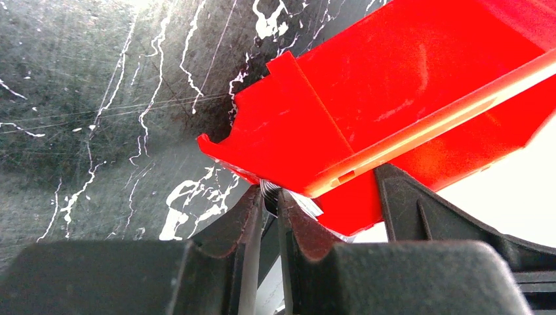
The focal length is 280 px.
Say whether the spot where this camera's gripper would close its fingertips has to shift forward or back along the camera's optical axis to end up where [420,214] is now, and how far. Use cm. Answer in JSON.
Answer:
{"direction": "forward", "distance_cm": 3.4}

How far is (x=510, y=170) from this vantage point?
52.0 cm

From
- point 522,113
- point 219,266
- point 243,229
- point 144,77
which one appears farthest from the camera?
point 522,113

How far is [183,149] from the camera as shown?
15.7 cm

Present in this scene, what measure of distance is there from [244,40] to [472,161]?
0.171 metres

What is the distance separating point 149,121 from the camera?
0.133 m

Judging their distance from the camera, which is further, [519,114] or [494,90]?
[519,114]

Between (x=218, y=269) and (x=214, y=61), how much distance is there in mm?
119

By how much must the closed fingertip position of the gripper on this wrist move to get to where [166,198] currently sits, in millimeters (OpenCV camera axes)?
(-60, 5, 18)

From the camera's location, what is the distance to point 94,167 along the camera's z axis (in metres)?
0.125

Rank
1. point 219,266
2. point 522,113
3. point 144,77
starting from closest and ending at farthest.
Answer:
point 219,266 → point 144,77 → point 522,113

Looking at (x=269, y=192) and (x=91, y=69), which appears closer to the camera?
(x=91, y=69)

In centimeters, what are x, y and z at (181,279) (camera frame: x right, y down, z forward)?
(-1.1, 1.5, 3.5)

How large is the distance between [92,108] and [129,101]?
14 mm

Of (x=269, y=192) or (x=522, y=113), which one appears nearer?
(x=269, y=192)

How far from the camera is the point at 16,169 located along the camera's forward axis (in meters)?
0.105

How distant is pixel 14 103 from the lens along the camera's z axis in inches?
3.72

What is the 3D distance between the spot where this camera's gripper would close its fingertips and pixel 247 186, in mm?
73

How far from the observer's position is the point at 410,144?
0.108 metres

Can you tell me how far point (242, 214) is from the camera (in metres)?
0.102

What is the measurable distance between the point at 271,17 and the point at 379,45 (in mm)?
59

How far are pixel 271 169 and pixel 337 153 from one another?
0.092ft

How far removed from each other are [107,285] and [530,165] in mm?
679

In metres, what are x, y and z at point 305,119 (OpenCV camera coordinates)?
(0.014, -0.018, 0.125)

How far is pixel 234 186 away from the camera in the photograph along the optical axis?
208mm

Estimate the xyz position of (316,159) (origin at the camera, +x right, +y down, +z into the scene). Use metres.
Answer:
(0.018, 0.000, 0.115)

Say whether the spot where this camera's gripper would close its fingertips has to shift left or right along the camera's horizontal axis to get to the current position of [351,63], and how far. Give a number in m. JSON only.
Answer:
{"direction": "right", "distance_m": 0.039}
